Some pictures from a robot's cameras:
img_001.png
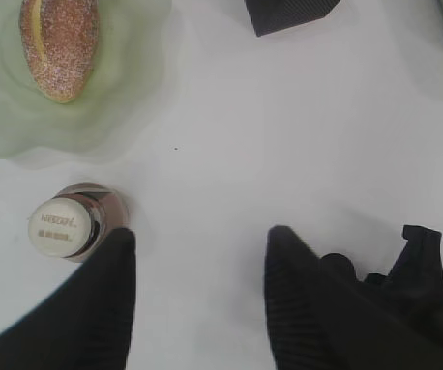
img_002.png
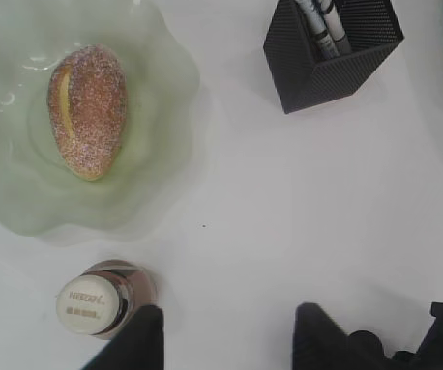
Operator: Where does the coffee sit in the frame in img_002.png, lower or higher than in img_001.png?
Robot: lower
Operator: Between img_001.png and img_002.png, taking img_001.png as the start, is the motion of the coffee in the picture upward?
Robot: no
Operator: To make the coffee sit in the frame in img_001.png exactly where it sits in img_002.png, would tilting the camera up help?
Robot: yes
